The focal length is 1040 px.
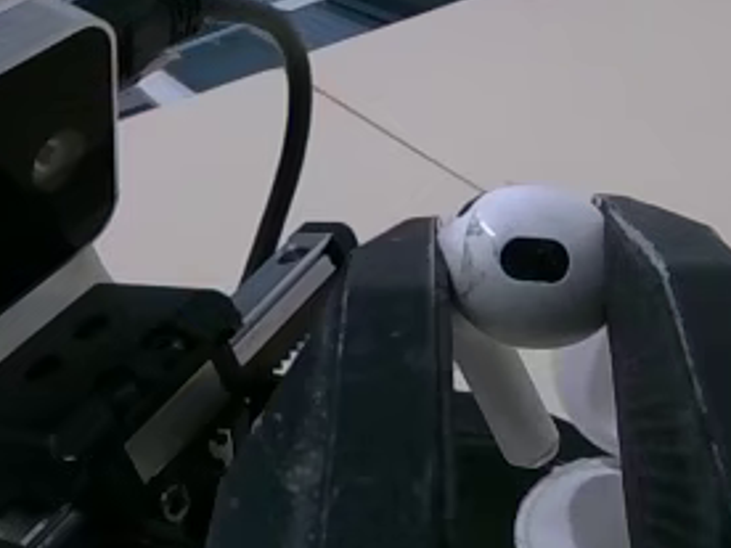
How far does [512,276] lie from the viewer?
9.5 cm

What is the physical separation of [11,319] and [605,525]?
9.2 centimetres

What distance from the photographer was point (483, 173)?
0.541 m

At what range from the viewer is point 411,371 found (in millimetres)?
72

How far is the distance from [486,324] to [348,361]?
0.024 metres

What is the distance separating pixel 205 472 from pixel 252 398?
0.014 metres

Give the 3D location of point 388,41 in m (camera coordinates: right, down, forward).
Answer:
(0.016, -0.166, 0.729)

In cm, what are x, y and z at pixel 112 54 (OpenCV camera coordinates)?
(-3.6, -3.2, 14.8)

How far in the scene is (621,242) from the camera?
9.2 centimetres

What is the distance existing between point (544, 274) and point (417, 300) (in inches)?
0.79

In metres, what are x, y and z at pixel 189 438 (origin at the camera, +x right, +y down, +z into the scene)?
(-0.025, 0.023, 0.155)

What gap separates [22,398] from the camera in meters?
0.152

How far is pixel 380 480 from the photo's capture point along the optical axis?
2.57 inches

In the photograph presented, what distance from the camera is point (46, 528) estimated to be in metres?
0.141

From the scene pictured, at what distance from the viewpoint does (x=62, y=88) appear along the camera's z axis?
0.142 m

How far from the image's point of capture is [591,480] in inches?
4.51
